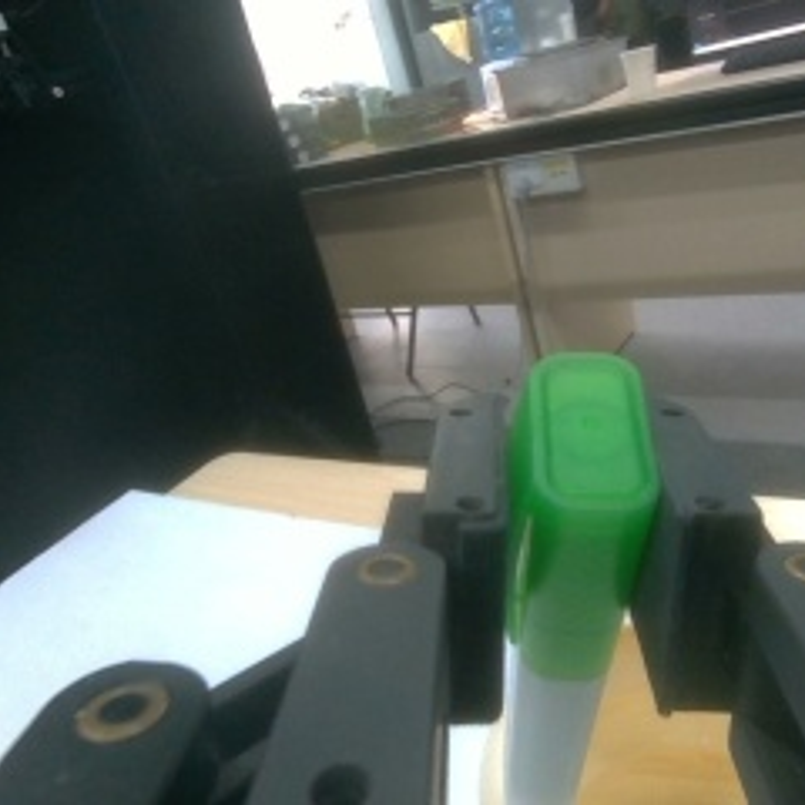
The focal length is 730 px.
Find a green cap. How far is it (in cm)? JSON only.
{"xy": [585, 477], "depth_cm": 8.3}
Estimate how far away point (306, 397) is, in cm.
133.9
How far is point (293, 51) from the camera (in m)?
2.621
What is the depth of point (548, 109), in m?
1.555
